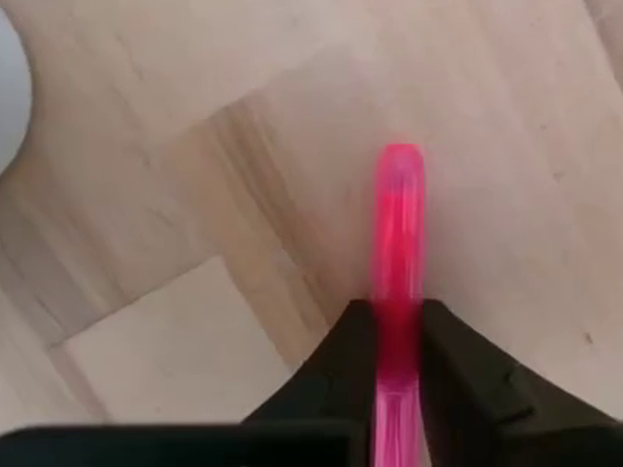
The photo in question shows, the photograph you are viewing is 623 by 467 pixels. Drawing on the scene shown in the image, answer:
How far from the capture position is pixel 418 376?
0.101 meters

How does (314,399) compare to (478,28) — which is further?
(478,28)

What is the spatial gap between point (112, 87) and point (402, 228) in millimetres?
62

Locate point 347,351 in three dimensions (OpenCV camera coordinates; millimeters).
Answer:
(6, 19, 79)

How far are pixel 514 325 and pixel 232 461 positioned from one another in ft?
0.276

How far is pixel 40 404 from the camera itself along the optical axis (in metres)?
0.112

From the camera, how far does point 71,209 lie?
0.340ft

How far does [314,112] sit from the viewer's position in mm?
98

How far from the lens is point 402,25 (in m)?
0.094

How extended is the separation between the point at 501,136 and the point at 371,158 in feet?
0.086

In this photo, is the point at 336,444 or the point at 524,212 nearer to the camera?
the point at 336,444

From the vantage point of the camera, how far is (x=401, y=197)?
3.85 inches

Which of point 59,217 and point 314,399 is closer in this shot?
point 314,399

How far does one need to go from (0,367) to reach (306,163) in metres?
0.078

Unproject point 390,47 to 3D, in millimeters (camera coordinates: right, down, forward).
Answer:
(15, -36, 95)

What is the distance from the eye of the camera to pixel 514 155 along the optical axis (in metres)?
0.098

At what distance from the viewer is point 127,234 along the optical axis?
0.104 meters

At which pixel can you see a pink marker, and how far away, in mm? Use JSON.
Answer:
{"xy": [396, 221], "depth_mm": 99}
